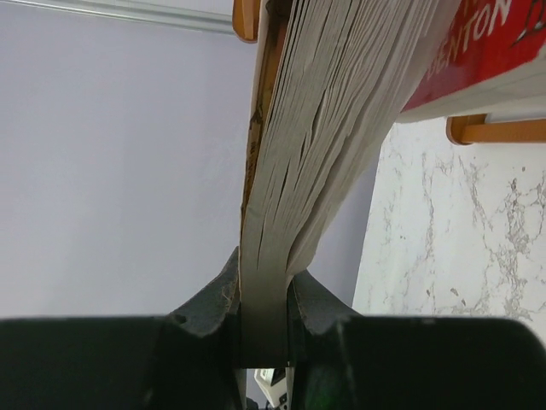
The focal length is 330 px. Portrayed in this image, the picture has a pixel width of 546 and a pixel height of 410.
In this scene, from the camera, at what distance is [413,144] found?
0.575 meters

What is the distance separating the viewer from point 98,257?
2.634 ft

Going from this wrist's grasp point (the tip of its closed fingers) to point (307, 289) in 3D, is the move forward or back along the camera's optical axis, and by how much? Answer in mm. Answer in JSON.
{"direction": "back", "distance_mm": 54}

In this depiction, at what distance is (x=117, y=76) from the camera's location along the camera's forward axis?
0.714m

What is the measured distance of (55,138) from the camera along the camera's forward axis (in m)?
0.736

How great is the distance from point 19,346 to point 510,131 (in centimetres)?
39.9

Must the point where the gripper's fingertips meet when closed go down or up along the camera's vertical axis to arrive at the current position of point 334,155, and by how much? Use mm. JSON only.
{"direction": "up", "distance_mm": 33}

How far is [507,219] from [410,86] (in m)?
0.339

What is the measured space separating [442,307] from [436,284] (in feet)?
0.110

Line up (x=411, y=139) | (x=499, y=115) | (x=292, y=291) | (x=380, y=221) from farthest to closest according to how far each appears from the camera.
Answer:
(x=380, y=221)
(x=411, y=139)
(x=499, y=115)
(x=292, y=291)

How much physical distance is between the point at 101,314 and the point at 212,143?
0.517m

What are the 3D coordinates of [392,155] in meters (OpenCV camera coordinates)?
(0.238, -0.098, 0.656)

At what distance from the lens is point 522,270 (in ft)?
1.049

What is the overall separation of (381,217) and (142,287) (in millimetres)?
593

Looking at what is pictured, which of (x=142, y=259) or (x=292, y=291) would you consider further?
(x=142, y=259)

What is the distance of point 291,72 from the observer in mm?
78

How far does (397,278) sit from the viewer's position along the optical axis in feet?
1.901

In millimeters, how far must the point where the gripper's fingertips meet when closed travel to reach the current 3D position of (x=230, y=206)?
648

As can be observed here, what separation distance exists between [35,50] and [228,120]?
1.395 feet

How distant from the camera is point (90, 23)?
68.8cm

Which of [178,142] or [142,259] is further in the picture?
[142,259]

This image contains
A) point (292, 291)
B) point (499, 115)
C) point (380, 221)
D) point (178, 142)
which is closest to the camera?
point (292, 291)

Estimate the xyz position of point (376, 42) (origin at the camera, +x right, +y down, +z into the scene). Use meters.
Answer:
(0.024, -0.037, 0.076)

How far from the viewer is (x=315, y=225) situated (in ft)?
0.305

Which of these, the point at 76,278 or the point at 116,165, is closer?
the point at 116,165

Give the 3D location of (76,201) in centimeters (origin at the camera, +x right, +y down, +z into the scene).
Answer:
(-45.4, -1.1, 77.0)

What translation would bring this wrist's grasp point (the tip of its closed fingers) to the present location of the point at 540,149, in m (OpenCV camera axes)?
(0.258, -0.074, 0.165)
